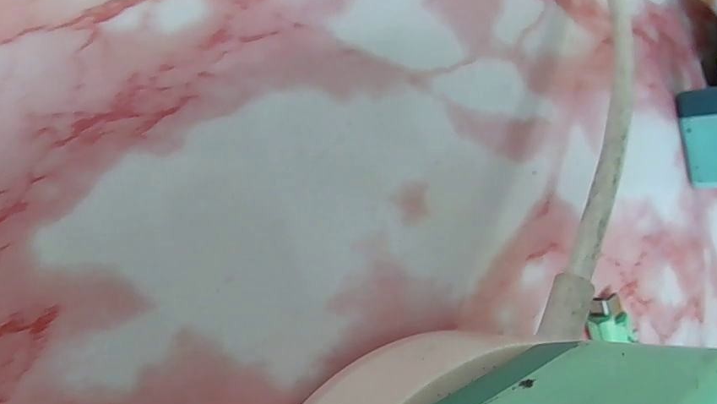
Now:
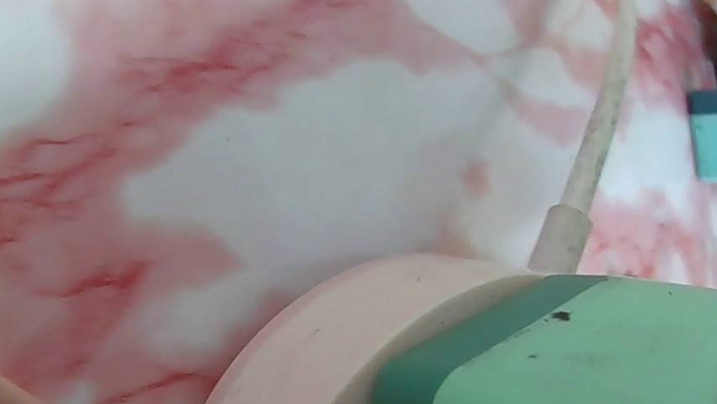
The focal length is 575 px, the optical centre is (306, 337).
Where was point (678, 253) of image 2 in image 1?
[669, 264]
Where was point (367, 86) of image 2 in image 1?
[283, 118]
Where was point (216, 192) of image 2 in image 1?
[123, 237]
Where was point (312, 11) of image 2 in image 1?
[223, 48]
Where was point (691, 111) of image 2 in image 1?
[680, 114]
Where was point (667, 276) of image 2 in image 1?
[655, 291]
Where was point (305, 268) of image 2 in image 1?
[217, 306]
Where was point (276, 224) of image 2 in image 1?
[185, 265]
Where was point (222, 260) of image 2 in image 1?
[131, 303]
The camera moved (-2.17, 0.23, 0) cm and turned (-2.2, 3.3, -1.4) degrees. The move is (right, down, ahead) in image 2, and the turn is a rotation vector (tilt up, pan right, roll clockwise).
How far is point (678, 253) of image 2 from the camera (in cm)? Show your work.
Match in image 1: (669, 264)
Lens distortion: too large to triangulate
Estimated depth ≈ 19.9 cm
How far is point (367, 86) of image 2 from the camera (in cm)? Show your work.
Match in image 1: (283, 118)
Lens distortion: too large to triangulate
Estimated depth ≈ 10.5 cm
